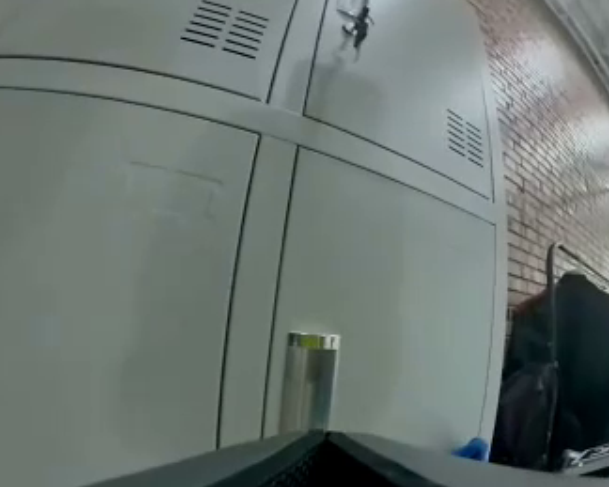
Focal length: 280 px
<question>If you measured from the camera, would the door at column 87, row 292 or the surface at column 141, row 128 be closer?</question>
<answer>The door at column 87, row 292 sits closer.</answer>
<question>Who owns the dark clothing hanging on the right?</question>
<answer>The photo can't tell us who owns it.</answer>
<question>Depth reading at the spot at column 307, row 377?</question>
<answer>The camera is 19.6 cm from the spot at column 307, row 377.</answer>
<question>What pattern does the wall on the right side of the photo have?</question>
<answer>Rows of bricks</answer>
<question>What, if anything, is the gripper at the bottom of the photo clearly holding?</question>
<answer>It isn't clearly holding anything.</answer>
